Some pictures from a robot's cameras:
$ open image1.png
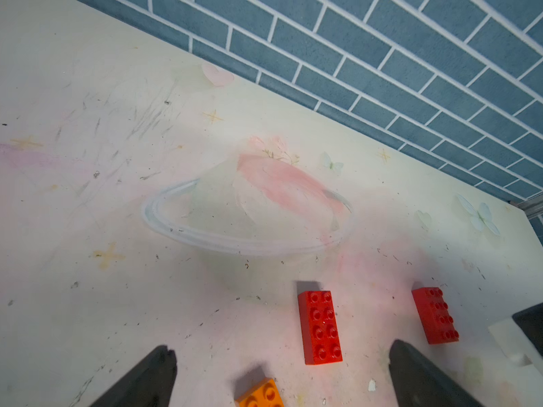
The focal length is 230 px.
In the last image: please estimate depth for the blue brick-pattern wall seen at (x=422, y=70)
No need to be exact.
About 38 centimetres
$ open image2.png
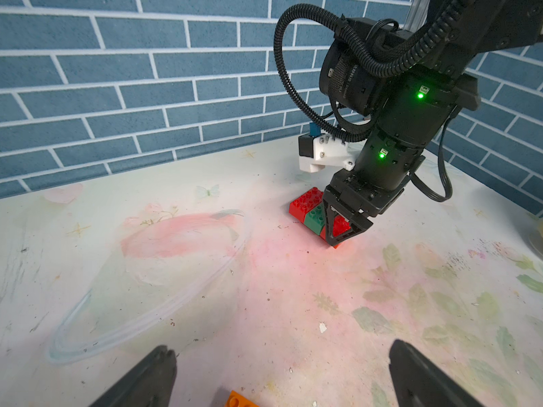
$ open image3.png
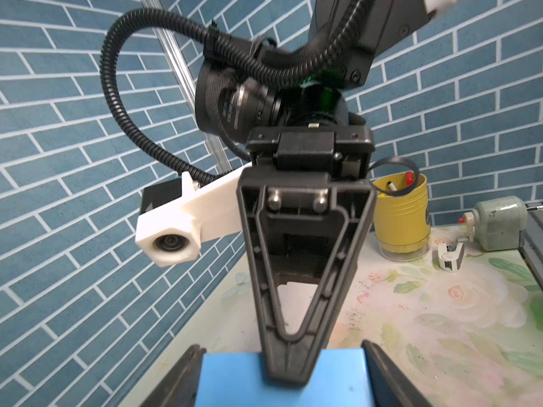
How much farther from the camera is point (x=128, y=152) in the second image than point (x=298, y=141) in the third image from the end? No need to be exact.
8 centimetres
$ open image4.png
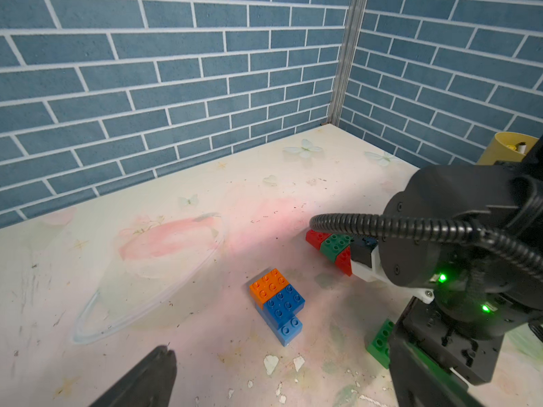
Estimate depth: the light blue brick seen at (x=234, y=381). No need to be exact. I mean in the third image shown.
About 8 centimetres
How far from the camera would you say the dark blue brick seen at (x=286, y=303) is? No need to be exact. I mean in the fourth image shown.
About 29 centimetres
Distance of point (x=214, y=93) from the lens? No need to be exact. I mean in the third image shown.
About 16 centimetres
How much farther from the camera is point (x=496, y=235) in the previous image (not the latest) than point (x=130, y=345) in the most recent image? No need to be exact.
12 centimetres
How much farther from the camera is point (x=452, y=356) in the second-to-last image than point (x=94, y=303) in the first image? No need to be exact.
11 centimetres
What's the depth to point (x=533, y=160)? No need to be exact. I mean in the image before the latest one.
About 45 centimetres
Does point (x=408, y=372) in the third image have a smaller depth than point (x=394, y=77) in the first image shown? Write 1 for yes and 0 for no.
1
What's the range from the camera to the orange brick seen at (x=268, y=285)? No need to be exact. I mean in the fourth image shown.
About 31 centimetres
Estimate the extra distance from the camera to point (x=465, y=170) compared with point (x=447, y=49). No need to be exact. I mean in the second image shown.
About 42 centimetres
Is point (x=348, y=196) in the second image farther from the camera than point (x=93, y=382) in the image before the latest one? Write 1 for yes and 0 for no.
0
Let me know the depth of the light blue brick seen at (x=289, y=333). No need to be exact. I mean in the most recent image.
About 27 centimetres
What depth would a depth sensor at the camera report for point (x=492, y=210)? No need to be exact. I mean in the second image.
About 45 centimetres
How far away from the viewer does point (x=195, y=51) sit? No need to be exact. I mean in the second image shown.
About 41 centimetres
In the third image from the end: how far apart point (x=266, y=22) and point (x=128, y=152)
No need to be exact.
About 34 centimetres
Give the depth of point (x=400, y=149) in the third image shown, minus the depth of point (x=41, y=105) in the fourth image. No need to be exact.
16 centimetres
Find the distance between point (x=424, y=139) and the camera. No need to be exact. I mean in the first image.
About 47 centimetres
